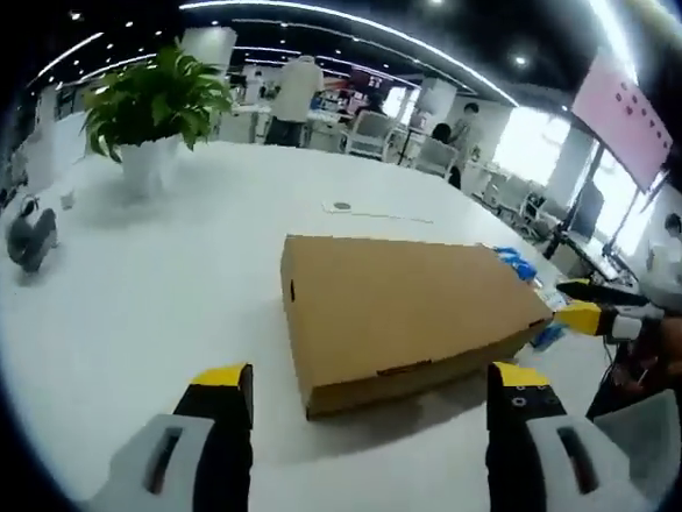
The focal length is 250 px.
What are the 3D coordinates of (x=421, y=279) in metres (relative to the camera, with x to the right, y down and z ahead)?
(0.075, 0.022, 0.220)

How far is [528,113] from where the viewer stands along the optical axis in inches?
132.42

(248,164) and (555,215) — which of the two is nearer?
(248,164)

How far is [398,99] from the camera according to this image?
5.31 metres

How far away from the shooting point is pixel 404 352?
15.0 cm

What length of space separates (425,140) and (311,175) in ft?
8.54

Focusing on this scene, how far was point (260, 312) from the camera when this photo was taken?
0.27 metres

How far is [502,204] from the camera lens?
3085 mm

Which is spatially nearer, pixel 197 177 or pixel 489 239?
pixel 197 177

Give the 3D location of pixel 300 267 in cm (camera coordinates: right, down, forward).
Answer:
(-3.3, 0.9, 20.2)

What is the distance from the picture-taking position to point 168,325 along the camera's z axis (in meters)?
0.21

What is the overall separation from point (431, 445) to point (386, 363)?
0.12m

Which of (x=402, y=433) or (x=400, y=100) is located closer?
(x=402, y=433)

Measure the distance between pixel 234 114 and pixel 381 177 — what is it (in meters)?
2.61

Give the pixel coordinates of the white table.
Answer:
(130, 314)

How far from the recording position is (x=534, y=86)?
8.593 ft

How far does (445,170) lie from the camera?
2809 millimetres

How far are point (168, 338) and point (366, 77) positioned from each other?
11.681 ft
